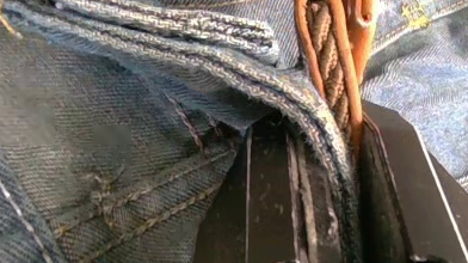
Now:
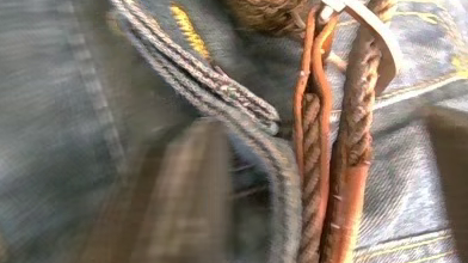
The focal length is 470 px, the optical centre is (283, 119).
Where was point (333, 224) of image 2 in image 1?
moved
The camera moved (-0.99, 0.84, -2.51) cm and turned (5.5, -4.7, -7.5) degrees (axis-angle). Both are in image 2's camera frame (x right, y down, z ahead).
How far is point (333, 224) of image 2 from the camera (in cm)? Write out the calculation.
In image 1: it moved, so can't triangulate
Depth by eye ≈ 9.9 cm
